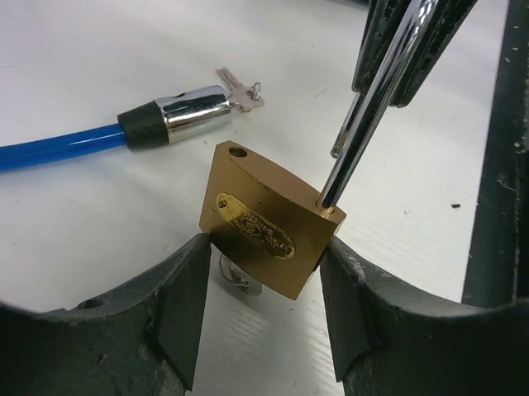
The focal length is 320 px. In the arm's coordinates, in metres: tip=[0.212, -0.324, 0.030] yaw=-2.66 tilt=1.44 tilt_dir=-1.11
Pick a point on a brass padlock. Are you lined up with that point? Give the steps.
Brass padlock: at (263, 219)
Going straight down, the gripper lands at: (264, 238)
Gap right in the image ~ -0.005 m
Gap up in the image ~ -0.006 m (measured in the arm's xy plane; from this camera angle, the point appears above the landing spot)
Image right, in the arm's axes = (cos(yaw), sin(yaw)) = (cos(-2.66), sin(-2.66)) = (-0.886, -0.463)
Image up, in the arm's axes = (-sin(yaw), cos(yaw)) = (0.463, -0.886)
Move = gap right * image right + gap up * image up = -0.005 * (-0.886, -0.463) + (-0.006) * (0.463, -0.886) = (0.002, 0.008) m
Goal = tip + move = (0.212, -0.324) + (0.002, 0.008) = (0.214, -0.316) m
Length of the move = sqrt(0.002**2 + 0.008**2) = 0.008 m
Lined up (within 0.02 m)? 0.008 < 0.02, so yes
